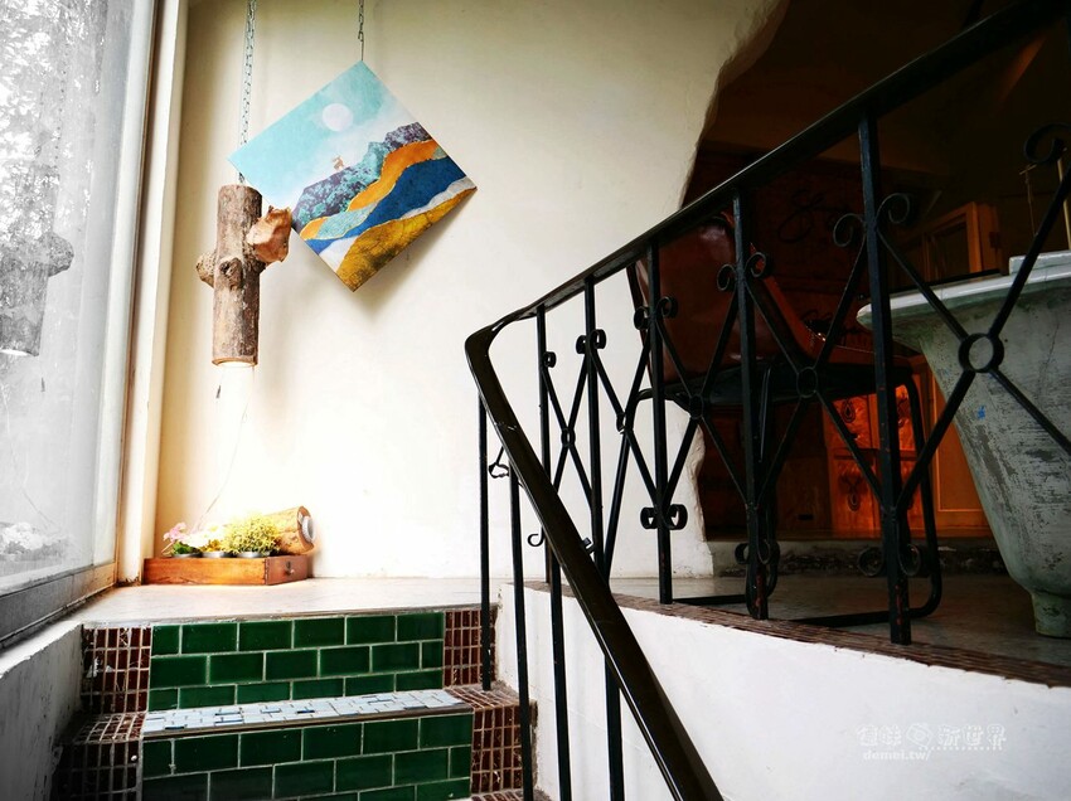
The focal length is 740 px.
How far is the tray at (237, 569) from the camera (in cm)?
230.0
